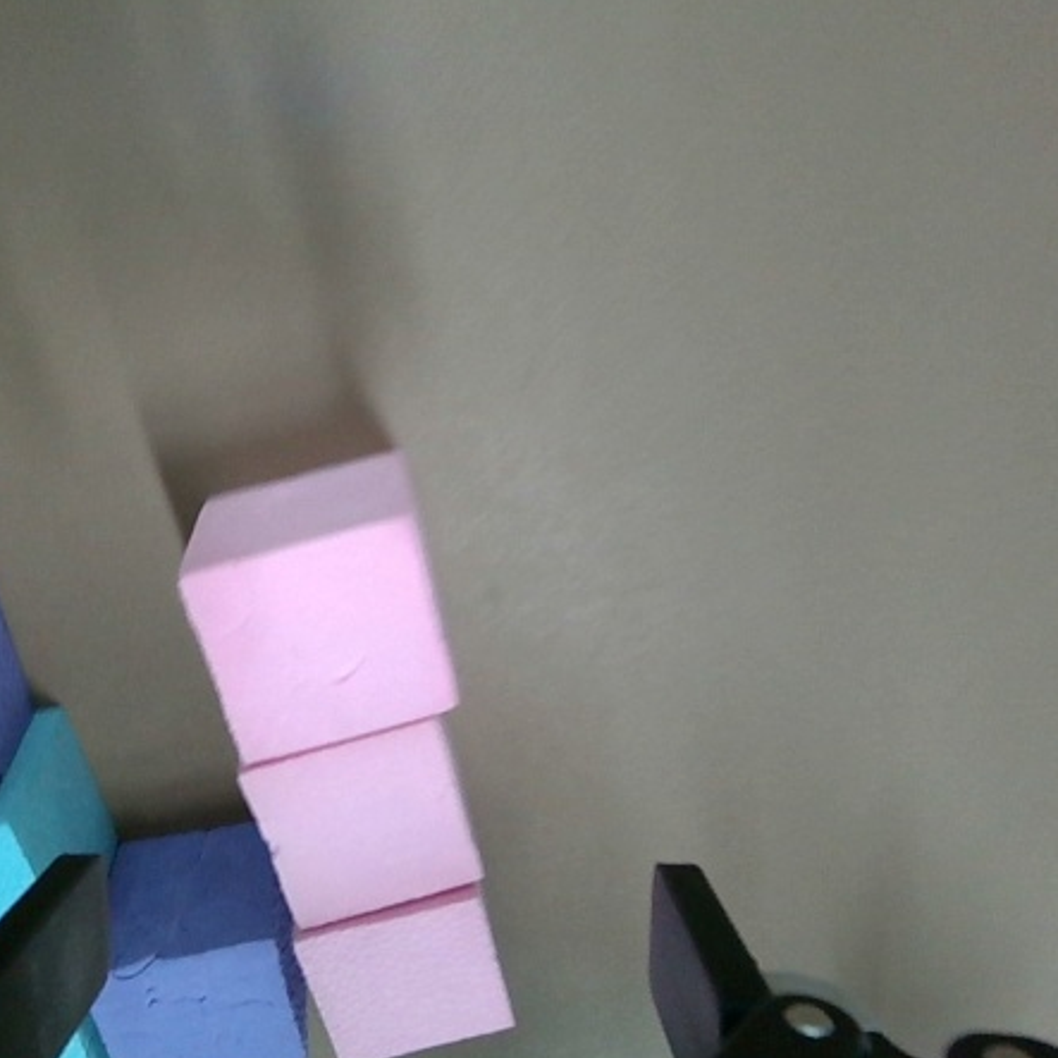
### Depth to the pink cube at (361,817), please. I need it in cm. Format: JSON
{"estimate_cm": 26.1}

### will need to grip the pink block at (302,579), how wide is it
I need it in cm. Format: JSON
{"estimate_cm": 6.1}

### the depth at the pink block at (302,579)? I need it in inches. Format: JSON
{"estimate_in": 9.3}

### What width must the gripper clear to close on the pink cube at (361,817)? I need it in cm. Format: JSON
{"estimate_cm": 5.6}

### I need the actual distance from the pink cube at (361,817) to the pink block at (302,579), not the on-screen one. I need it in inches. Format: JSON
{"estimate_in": 2.9}

